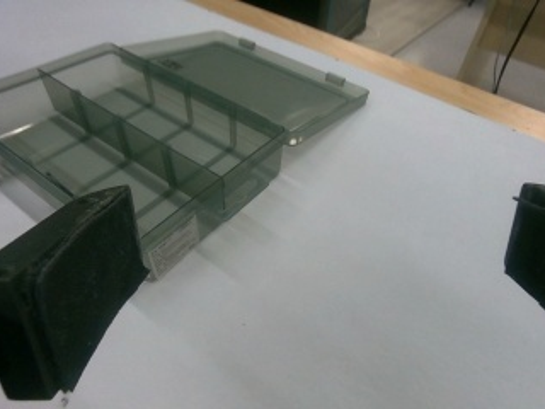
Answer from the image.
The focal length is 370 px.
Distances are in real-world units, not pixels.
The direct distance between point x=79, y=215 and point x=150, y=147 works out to 195 mm.
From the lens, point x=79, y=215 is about 71 mm away.
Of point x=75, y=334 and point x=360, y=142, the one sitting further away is point x=360, y=142.
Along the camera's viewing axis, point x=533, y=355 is 192 mm out.
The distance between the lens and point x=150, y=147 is 256 mm.
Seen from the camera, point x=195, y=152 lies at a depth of 298 mm.
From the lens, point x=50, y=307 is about 60 mm away.
